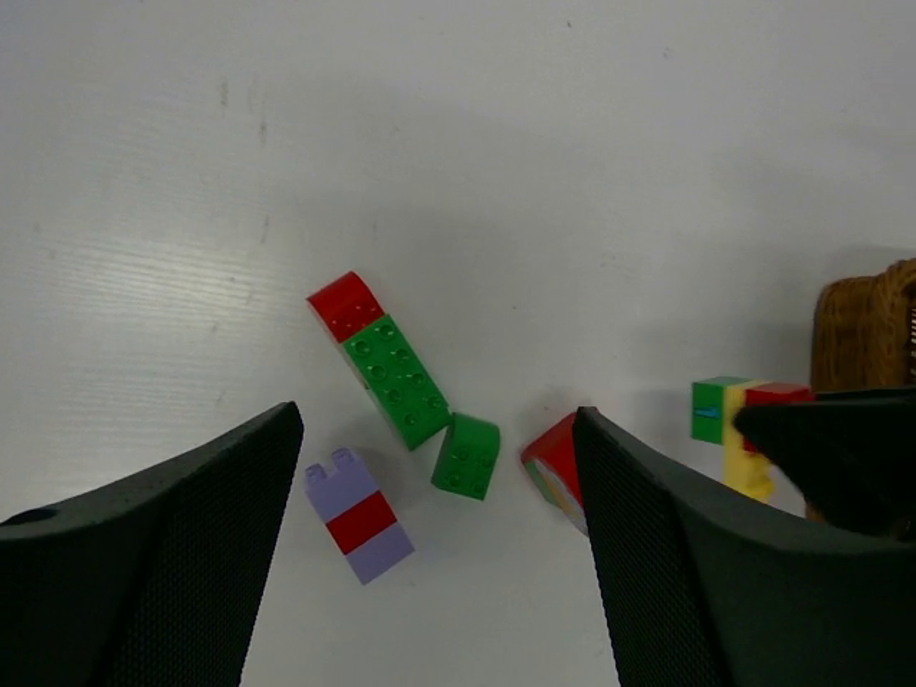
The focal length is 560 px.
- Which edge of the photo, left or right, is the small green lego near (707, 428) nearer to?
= right
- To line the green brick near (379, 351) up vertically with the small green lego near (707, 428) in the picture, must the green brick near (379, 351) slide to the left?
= no
